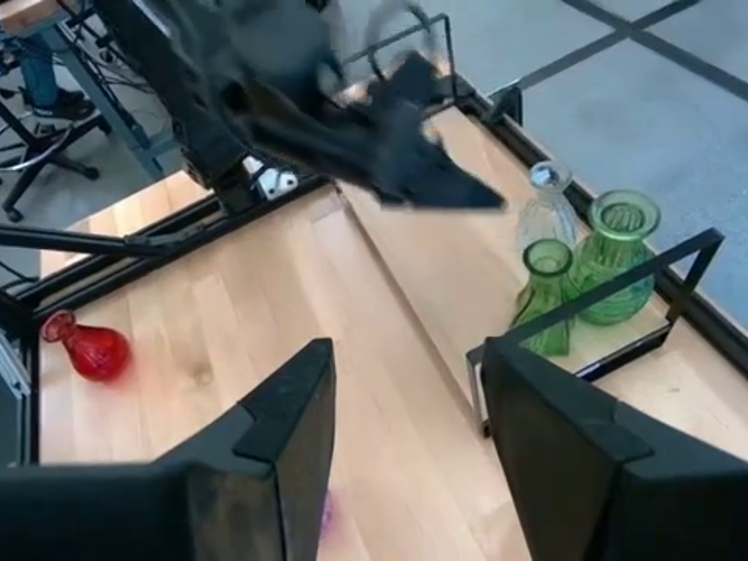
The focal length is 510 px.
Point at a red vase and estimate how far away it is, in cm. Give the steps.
Position in the image: (97, 348)
Edges: (57, 311), (119, 373)
Apparent size = √((119 - 57)² + (373 - 311)²) = 88 px
True size ≈ 10.5 cm
Distance from the camera = focal length · true size / apparent size = 510 · 10.5 / 88 = 60.9 cm
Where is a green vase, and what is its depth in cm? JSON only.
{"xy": [613, 250], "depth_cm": 39.7}
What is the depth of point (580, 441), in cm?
6.5
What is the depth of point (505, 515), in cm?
45.0
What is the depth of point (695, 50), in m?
1.950
